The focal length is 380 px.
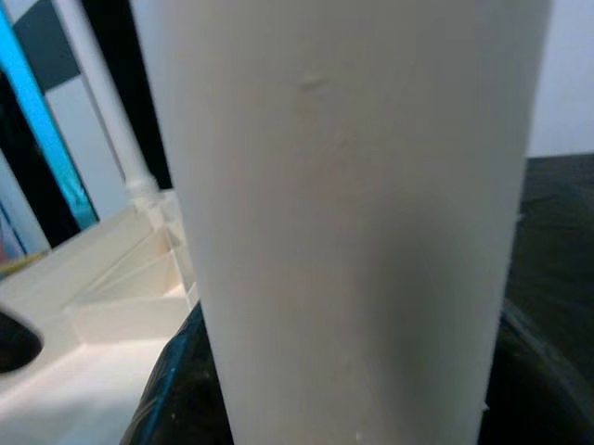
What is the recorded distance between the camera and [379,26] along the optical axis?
40 millimetres

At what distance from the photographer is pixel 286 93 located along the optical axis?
4.2 cm

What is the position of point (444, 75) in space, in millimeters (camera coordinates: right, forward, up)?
(16, 42, 16)

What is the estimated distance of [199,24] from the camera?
41 mm

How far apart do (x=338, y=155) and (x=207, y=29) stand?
2.0 cm

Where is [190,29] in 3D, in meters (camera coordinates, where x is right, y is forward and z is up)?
(-0.012, 0.042, 0.021)

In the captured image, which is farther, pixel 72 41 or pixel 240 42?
pixel 72 41

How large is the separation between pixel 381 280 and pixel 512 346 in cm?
3.2

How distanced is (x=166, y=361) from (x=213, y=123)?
4.4 cm

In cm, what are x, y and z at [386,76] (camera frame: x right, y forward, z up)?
(1.0, 4.2, 1.6)

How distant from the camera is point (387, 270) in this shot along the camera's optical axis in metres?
0.050

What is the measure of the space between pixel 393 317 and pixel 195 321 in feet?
0.128

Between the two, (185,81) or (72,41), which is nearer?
(185,81)

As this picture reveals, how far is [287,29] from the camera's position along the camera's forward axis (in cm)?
3.9

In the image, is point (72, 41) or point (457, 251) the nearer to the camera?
point (457, 251)

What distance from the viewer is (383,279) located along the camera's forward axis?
5.0 centimetres

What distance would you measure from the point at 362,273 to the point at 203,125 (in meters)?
0.028

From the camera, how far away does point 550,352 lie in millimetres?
63

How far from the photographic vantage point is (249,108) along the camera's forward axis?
0.043 metres

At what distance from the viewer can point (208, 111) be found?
0.045 meters

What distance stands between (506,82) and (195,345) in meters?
0.062
